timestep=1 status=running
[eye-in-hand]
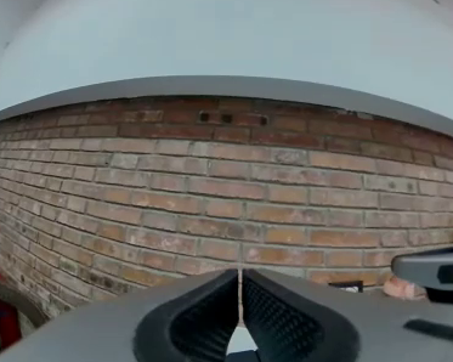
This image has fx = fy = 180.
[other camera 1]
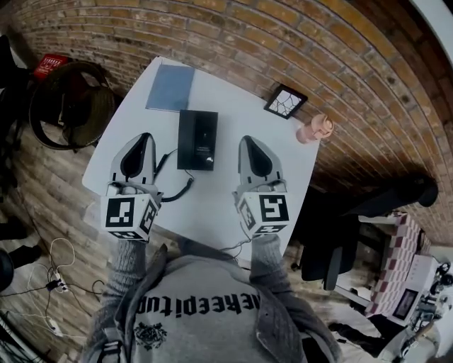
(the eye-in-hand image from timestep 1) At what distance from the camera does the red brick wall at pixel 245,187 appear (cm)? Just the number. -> 52.0
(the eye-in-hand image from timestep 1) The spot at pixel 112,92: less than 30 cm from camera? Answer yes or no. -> no
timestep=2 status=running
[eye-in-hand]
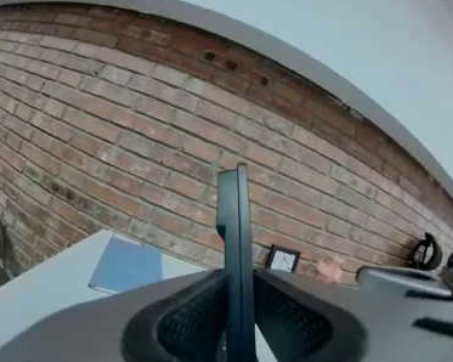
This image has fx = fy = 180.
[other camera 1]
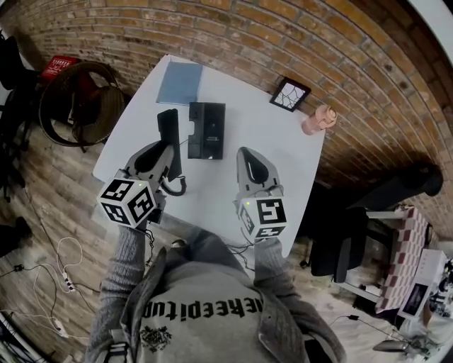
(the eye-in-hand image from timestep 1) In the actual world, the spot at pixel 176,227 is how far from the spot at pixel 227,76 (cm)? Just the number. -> 44.8
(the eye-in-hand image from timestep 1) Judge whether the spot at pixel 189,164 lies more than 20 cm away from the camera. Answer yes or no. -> yes
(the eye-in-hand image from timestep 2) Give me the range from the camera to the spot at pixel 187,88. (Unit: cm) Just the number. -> 51.6
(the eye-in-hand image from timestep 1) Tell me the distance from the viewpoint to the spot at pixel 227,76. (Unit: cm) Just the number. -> 44.9
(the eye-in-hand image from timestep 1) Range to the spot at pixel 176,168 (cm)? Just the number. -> 55.6
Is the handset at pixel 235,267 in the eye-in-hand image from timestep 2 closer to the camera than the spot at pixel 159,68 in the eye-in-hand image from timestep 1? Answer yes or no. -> yes
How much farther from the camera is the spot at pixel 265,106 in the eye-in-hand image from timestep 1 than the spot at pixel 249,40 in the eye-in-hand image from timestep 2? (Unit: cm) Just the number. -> 12.4
